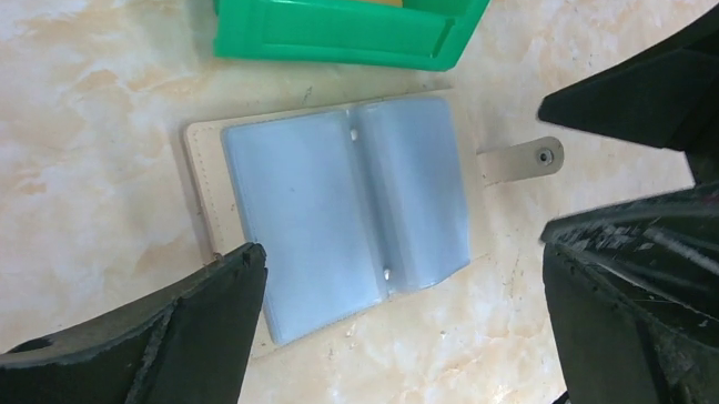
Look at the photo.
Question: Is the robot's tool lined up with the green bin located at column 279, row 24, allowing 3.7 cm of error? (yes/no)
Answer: No

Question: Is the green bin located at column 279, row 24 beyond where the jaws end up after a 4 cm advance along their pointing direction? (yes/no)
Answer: Yes

